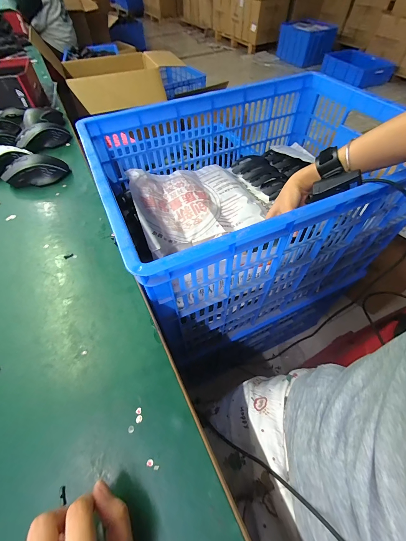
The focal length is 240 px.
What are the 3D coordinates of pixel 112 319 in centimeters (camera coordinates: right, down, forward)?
(-11.6, 6.3, 30.4)

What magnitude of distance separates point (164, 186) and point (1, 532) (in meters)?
0.656

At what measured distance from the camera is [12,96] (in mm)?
616

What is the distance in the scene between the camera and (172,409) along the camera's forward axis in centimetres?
24.4

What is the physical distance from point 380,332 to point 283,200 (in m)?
0.396

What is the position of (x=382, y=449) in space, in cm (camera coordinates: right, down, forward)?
(18.4, 18.3, 24.4)

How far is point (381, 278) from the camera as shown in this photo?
917 mm

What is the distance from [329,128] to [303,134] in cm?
9.6

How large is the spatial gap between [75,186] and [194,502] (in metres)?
0.514

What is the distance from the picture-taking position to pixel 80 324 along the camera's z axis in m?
0.299

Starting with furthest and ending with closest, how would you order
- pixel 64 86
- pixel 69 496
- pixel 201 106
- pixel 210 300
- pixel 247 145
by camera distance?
pixel 64 86 > pixel 247 145 > pixel 201 106 > pixel 210 300 > pixel 69 496

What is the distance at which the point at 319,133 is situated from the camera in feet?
2.349

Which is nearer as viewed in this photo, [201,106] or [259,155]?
[201,106]

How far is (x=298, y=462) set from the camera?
292 millimetres

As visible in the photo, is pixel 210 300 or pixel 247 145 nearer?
pixel 210 300

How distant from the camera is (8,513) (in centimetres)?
19.9

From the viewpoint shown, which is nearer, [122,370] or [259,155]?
[122,370]

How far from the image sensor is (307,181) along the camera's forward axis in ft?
1.414

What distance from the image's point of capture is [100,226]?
408 millimetres

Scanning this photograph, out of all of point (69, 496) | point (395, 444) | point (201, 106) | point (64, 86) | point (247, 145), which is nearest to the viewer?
point (69, 496)

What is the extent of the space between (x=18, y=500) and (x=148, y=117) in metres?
0.665

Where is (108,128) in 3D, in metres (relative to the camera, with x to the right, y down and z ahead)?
(-0.212, -0.318, 0.533)

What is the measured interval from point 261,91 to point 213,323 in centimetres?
61.6
